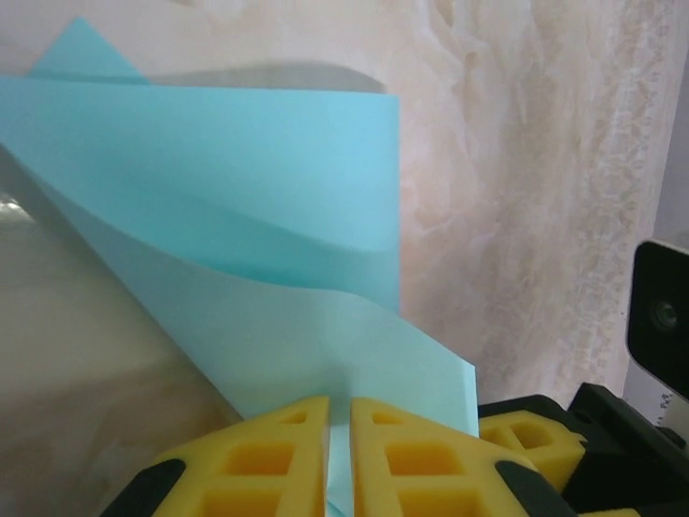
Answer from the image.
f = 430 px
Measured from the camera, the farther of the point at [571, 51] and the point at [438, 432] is the point at [571, 51].
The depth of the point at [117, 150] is 0.063 meters.
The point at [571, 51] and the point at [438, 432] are 0.211 meters apart.
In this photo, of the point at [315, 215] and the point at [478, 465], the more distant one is the point at [315, 215].
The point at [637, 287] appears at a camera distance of 0.114 meters.
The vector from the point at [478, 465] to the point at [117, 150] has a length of 0.072 meters.
